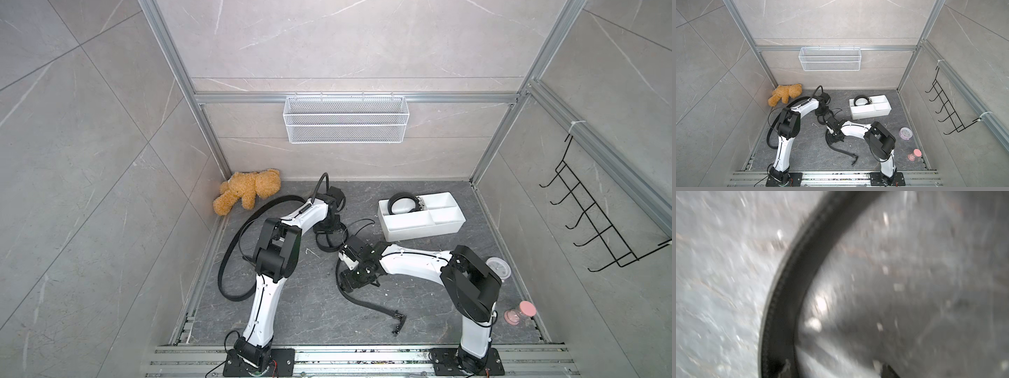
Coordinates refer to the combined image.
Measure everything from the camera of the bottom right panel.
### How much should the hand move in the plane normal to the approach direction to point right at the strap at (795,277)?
That's 29 millimetres to the left and 53 millimetres up.

